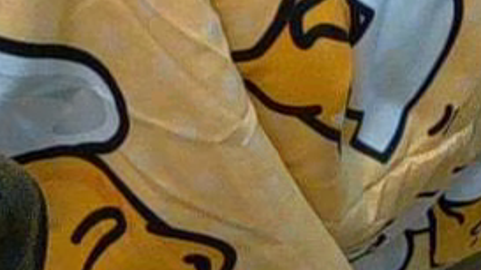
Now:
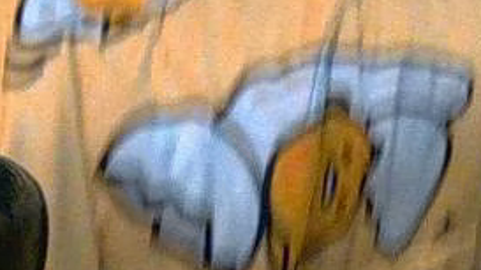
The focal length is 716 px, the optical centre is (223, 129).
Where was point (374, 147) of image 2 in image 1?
[361, 6]
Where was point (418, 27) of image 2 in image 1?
out of view
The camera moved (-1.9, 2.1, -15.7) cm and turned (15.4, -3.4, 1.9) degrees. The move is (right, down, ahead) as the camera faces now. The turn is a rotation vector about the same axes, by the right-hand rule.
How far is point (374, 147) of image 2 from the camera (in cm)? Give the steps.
In image 1: (361, 6)
Lens distortion: small
Corrected for the turn = (361, 6) rotated by (-15.4, 3.4, -1.9) degrees = (403, 194)
Disparity in y = 194 - 147 = 47 px
Pixels from centre = 194 - 129 = 65 px
Depth = (focal length * move down - pixels from centre * move ahead) / disparity = (716 * 2.1 - 65 * (-15.7)) / 47 = (1503.6 - (-1020.5)) / 47 = 2524.1 / 47 = 53.7 cm
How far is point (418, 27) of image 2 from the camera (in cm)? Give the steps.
In image 1: out of view, so can't triangulate
Depth ≈ 58.5 cm
